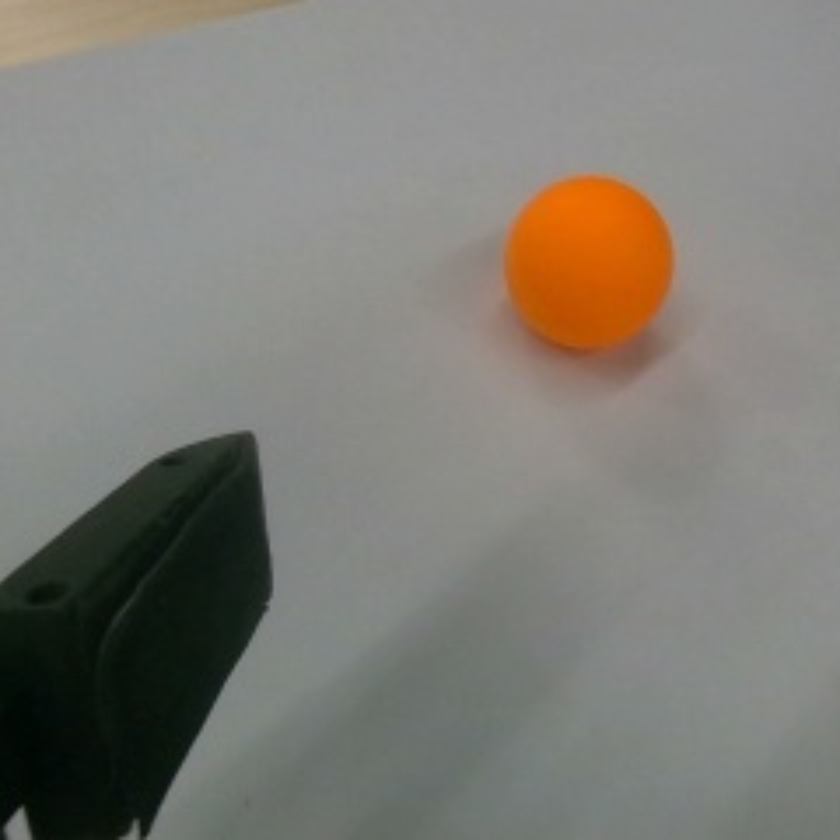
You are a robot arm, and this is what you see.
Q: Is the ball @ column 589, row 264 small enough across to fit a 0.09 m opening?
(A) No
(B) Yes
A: (B) Yes
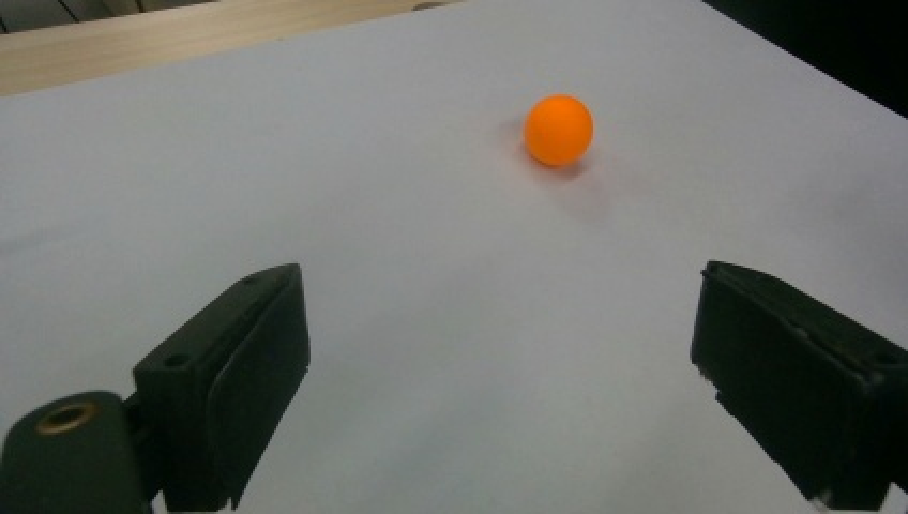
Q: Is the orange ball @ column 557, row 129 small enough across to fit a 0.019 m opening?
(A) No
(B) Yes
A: (A) No
